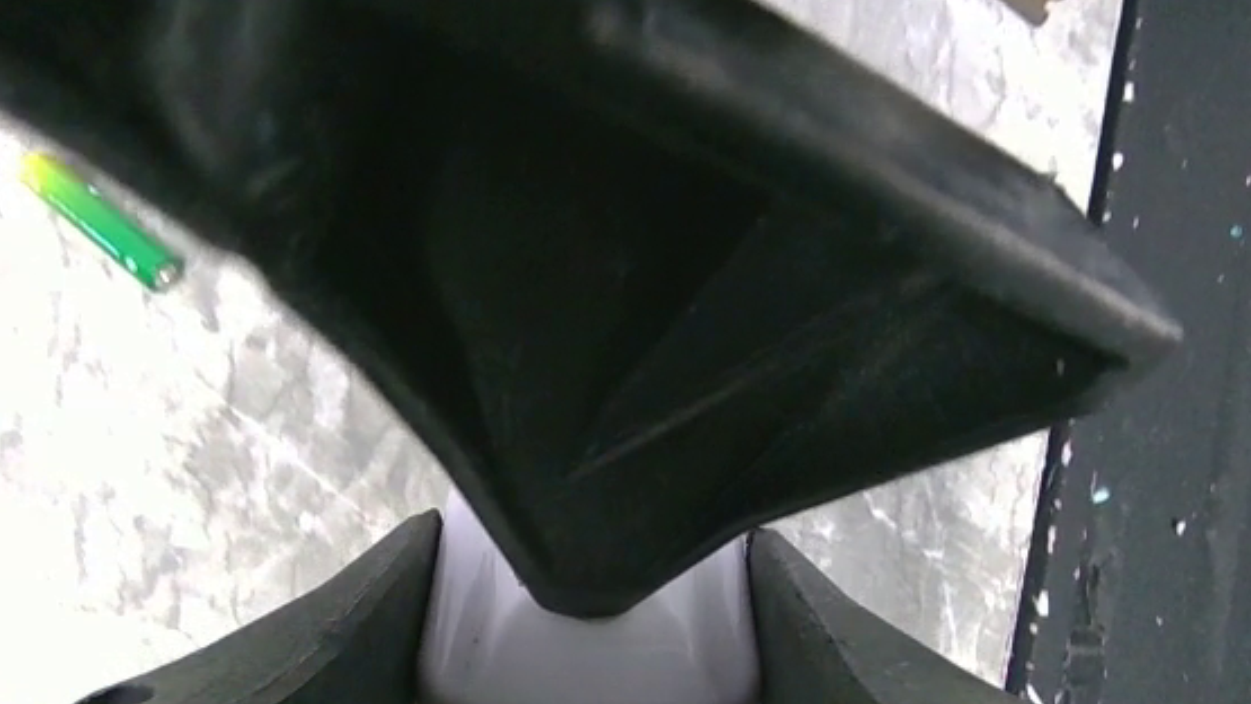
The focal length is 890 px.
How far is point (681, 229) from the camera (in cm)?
6.3
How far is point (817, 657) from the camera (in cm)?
9.4
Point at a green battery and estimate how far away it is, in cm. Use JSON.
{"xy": [134, 249], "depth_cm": 20.9}
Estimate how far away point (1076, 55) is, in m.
0.242
